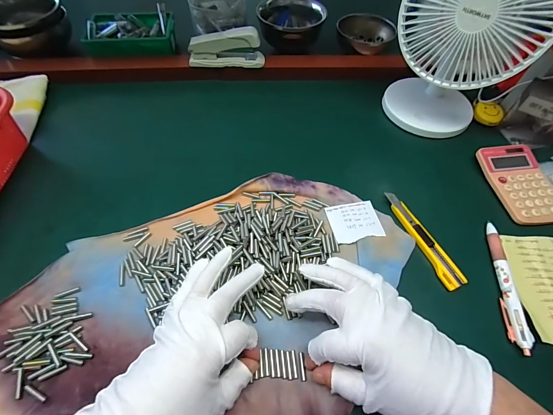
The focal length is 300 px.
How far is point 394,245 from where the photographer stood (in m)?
0.345

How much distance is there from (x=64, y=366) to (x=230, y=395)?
15.7 centimetres

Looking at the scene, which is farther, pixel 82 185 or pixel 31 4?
pixel 31 4

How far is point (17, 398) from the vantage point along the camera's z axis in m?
0.254

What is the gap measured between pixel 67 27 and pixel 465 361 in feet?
2.396

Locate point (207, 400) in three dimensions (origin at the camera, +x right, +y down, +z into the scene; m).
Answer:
(-0.050, 0.139, 0.217)

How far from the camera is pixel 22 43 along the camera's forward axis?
0.476 m

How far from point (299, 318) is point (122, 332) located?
0.562ft

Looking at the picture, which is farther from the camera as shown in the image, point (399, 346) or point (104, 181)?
point (104, 181)

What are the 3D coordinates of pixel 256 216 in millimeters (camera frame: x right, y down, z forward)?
(-24, 10, 350)

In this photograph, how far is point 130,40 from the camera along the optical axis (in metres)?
0.497

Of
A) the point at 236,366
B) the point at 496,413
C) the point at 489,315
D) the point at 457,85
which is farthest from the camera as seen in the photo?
the point at 457,85

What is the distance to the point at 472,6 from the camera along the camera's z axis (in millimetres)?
328

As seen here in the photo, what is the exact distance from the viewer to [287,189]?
0.376 m

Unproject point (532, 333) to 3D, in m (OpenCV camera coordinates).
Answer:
(0.243, 0.120, 0.287)

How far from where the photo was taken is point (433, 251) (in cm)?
33.7

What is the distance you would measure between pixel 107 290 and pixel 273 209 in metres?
0.200

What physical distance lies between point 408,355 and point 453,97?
17.17 inches

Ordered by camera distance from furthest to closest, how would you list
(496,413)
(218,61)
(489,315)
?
1. (218,61)
2. (489,315)
3. (496,413)

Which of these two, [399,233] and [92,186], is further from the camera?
[92,186]

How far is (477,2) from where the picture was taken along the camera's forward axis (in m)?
0.324

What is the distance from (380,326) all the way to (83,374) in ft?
0.852

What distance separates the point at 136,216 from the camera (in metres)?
0.413
